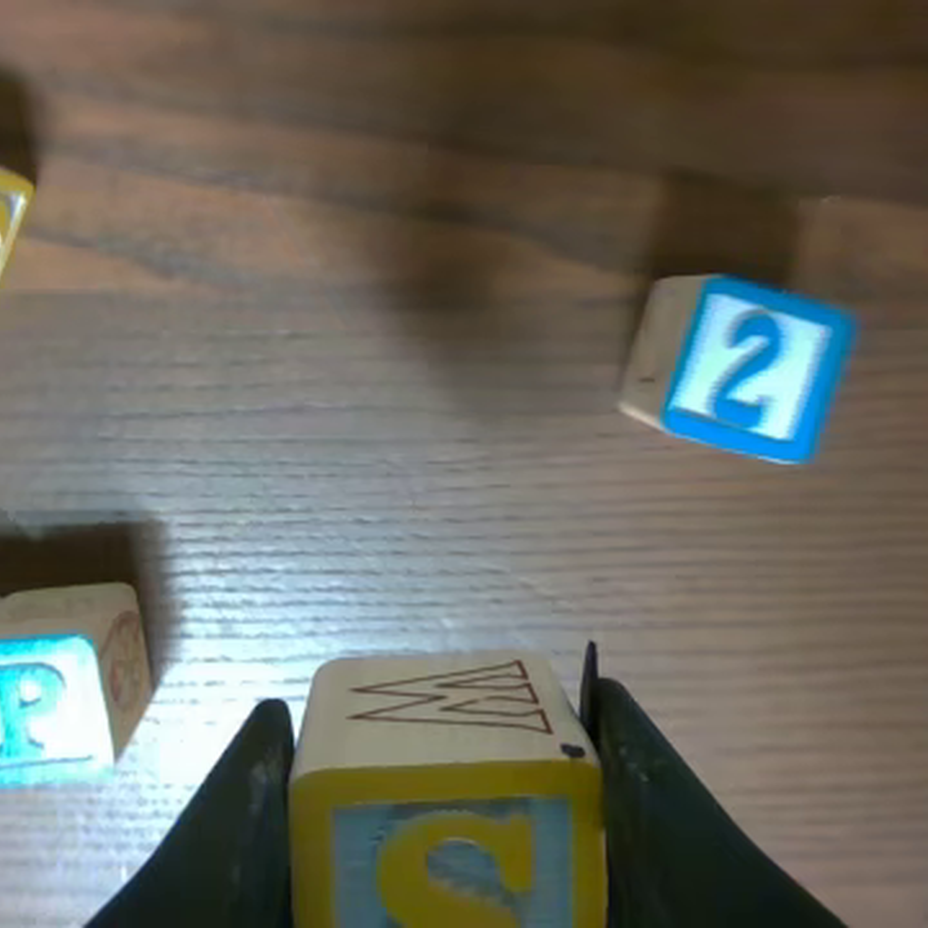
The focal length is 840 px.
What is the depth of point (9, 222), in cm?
16.5
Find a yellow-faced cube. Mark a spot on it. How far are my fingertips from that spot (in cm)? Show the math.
Where the fingertips would meet: pixel (418, 767), depth ≈ 9.5 cm
Yellow-faced cube: pixel (447, 836), depth ≈ 7.8 cm
Forward = object depth - fingertip depth = 7.8 - 9.5 = -1.7 cm
Right of the fingertips ≈ 0.3 cm
Down from the fingertips ≈ 0.0 cm
Distance = sqrt(forward^2 + right^2 + down^2) = sqrt((-1.7)^2 + 0.3^2 + 0.0^2) = 1.7 cm
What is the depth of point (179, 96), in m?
0.169
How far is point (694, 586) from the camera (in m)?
0.192
